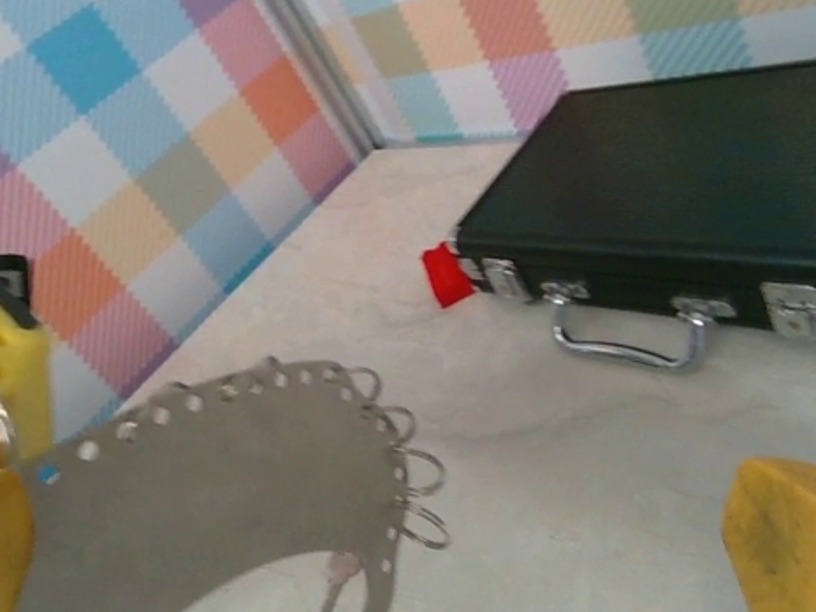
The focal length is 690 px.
> By how much should the gripper move forward to bring its tips level with the black case at (762, 197), in mm? No need to be exact.
297 millimetres from the fingertips.
> How far to the left or right of where the gripper is pointing is the black case at (762, 197), in mm? No need to be exact.
224 millimetres to the right.
